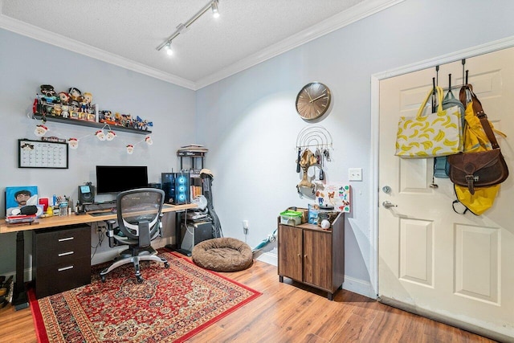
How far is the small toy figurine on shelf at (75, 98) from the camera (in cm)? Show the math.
Endpoints: (75, 87), (75, 105)
Actual size ~ 22.2 cm
Size in pixels = 105 - 87 = 18 px
Focal length ~ 230 px
Distance from the camera = focal length * actual size / size in pixels = 230 * 22.2 / 18 = 283.7 cm
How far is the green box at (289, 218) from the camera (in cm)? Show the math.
Endpoints: (279, 216), (302, 216)
Actual size ~ 24.1 cm
Size in pixels = 302 - 279 = 23 px
Distance from the camera = focal length * actual size / size in pixels = 230 * 24.1 / 23 = 241.0 cm
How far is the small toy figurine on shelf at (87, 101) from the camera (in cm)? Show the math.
Endpoints: (86, 92), (87, 112)
Actual size ~ 24.5 cm
Size in pixels = sqrt((87 - 86)**2 + (112 - 92)**2) = 20 px
Distance from the camera = focal length * actual size / size in pixels = 230 * 24.5 / 20 = 281.8 cm
